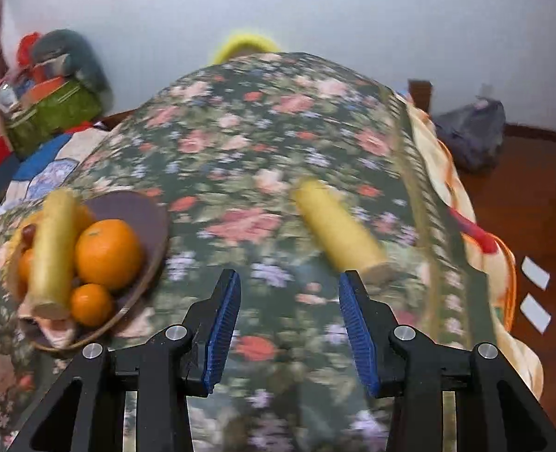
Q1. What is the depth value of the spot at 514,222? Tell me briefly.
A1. The spot at 514,222 is at a depth of 87.8 cm.

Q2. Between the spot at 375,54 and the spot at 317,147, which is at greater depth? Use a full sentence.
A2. For the spot at 375,54 versus the spot at 317,147, the deeper object is the spot at 375,54.

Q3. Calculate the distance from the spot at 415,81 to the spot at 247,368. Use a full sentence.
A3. The 3D distance between the spot at 415,81 and the spot at 247,368 comes to 78.5 cm.

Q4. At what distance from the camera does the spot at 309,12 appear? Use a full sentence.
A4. The camera is separated from the spot at 309,12 by 102.2 cm.

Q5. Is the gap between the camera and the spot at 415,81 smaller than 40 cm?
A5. No.

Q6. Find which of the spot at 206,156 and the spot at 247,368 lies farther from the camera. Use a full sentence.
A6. Of the two, the spot at 206,156 and the spot at 247,368, the farther is the spot at 206,156.

